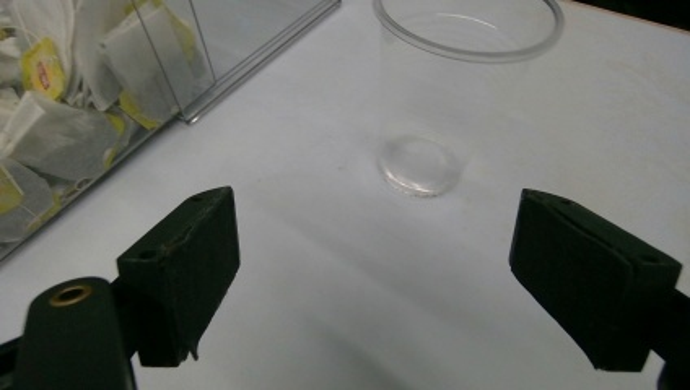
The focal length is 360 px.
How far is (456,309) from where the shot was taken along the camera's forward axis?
16.1 cm

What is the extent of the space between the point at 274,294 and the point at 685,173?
0.820ft

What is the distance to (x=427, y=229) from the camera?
185 mm

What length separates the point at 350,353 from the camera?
0.15m

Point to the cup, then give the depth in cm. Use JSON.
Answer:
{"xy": [443, 104], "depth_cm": 13.9}

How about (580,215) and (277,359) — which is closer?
(580,215)

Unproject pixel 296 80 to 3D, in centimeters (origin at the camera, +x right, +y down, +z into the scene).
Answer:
(-3.4, -8.2, 25.3)

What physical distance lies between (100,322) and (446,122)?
133 mm

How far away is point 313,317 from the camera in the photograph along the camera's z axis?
0.520 feet

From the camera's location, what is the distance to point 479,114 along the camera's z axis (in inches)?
5.66

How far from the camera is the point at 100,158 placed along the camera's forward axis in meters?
0.18

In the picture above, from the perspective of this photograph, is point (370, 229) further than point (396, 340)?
Yes

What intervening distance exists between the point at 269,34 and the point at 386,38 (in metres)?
0.17

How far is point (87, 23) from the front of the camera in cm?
16.3

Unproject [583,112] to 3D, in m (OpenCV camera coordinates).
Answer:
(0.164, -0.056, 0.241)

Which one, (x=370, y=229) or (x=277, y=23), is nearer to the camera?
(x=370, y=229)

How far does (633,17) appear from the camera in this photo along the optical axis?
32.4cm

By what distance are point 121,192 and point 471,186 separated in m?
0.20
